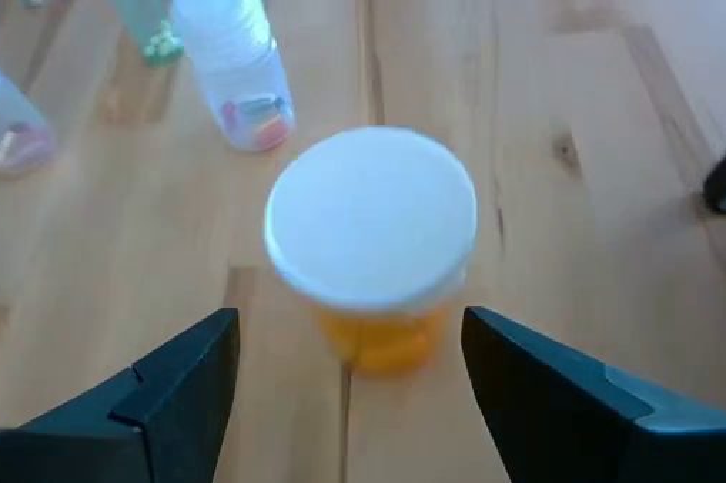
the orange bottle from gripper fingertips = 2 centimeters
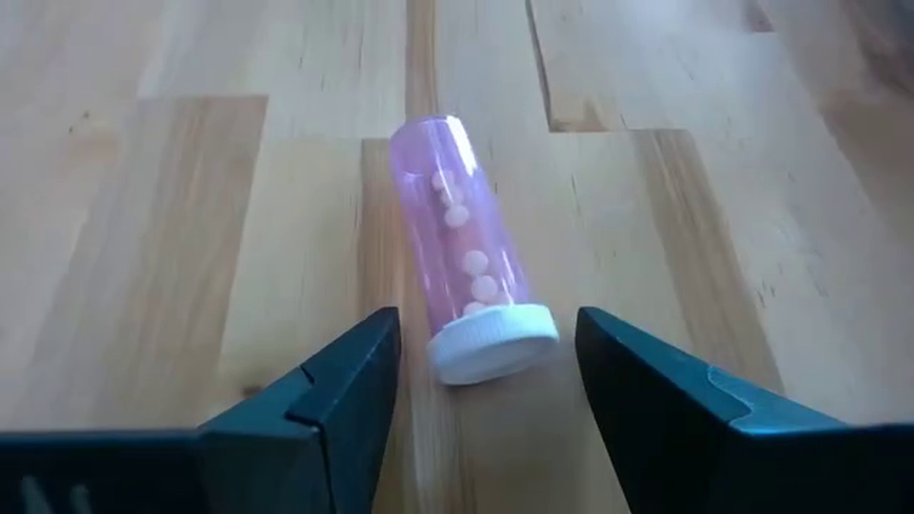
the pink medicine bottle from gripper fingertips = 3 centimeters
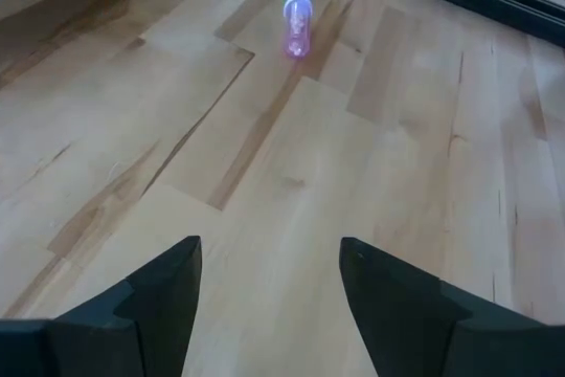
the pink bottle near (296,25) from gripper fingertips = 26 centimeters
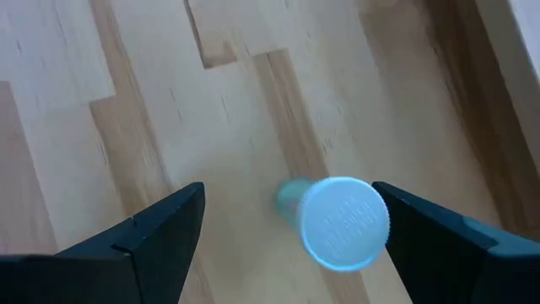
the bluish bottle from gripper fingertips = 3 centimeters
